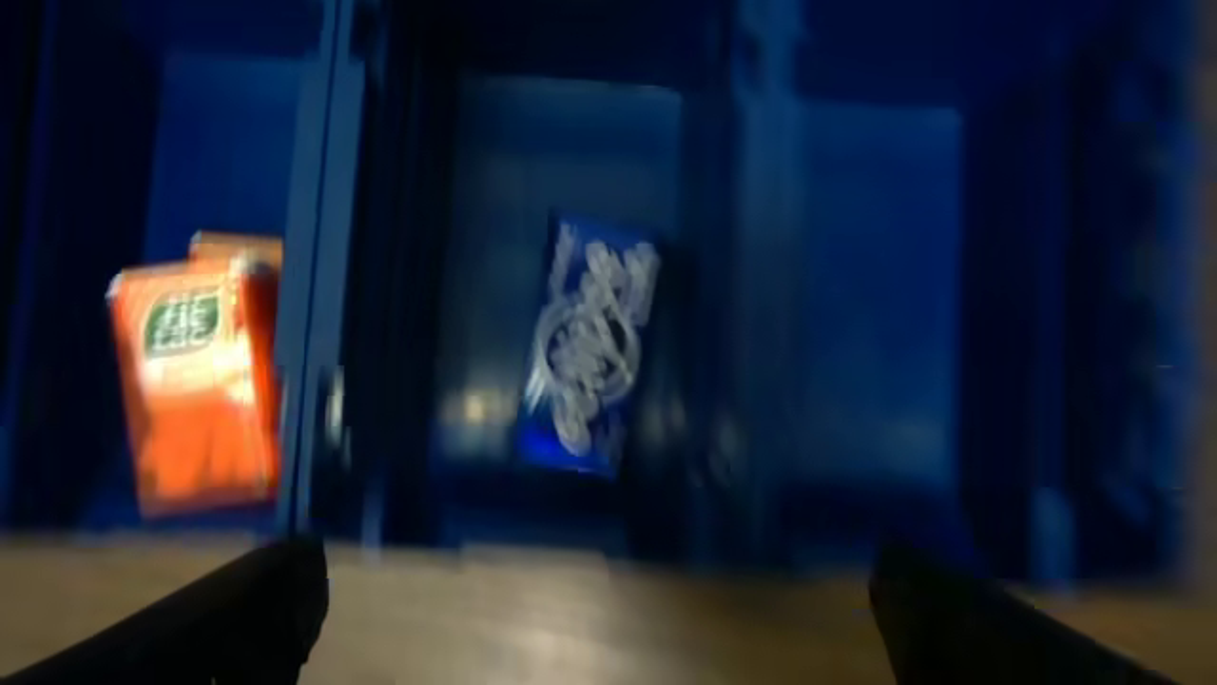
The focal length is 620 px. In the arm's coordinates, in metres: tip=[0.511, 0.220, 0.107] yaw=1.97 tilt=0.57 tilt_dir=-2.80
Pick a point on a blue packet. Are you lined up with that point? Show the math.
Blue packet: pixel (592, 343)
Going straight down, the gripper lands at: (597, 467)
Offset right in the image ≈ -0.002 m
Offset up in the image ≈ 0.039 m
Image right, in the arm's axes = (cos(yaw), sin(yaw)) = (cos(1.97), sin(1.97)) = (-0.389, 0.921)
Image up, in the arm's axes = (-sin(yaw), cos(yaw)) = (-0.921, -0.389)
Move = offset right × image right + offset up × image up = -0.002 × (-0.389, 0.921) + 0.039 × (-0.921, -0.389) = (-0.035, -0.017) m
Goal = tip + move = (0.511, 0.220) + (-0.035, -0.017) = (0.476, 0.203) m
Length of the move = √((-0.035)² + (-0.017)²) = 0.039 m
Lined up (within 0.02 m)? 0.039 ≥ 0.02, so no
